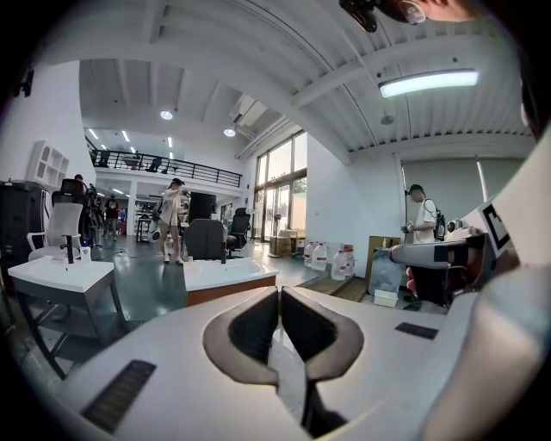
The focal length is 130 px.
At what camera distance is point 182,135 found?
4759 mm

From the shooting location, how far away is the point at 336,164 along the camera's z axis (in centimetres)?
305.5

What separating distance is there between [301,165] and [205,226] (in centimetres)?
407.8

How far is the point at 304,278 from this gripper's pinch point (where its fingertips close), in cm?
209.4

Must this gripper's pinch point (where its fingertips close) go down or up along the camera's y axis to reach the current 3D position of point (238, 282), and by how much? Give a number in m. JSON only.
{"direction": "down", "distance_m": 0.322}

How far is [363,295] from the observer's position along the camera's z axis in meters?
1.739

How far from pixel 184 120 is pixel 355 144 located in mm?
7370

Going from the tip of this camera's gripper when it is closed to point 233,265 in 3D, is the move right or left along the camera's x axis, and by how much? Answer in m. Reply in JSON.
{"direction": "left", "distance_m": 0.358}

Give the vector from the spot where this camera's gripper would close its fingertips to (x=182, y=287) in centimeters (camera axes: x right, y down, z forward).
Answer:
(-117.8, 76.7, 119.8)

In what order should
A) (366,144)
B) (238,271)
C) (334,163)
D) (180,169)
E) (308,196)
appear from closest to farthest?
1. (238,271)
2. (366,144)
3. (334,163)
4. (308,196)
5. (180,169)

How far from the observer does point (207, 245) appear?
125.7 cm

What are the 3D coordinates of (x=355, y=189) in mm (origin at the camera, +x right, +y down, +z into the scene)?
(1790, -743, 2697)

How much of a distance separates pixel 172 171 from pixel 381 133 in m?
8.022

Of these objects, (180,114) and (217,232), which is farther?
(180,114)

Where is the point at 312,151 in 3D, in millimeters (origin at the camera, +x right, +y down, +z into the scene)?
(1072, -2168, 3668)

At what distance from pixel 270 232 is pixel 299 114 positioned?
14.188 ft

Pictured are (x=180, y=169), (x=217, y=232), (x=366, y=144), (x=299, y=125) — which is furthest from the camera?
(x=180, y=169)

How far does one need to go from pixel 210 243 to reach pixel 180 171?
633.3 cm

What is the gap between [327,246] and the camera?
2.935m

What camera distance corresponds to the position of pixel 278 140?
541.7 centimetres

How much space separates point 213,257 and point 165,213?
1.481 m

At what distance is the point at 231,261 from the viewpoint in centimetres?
108.1

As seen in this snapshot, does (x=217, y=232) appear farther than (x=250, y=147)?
No

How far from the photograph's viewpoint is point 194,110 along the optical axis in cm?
427.1

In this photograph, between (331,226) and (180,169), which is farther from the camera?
(180,169)

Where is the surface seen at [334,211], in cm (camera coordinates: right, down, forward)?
(141.5, -24.4, 306.9)

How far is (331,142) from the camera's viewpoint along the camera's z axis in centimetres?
208.8
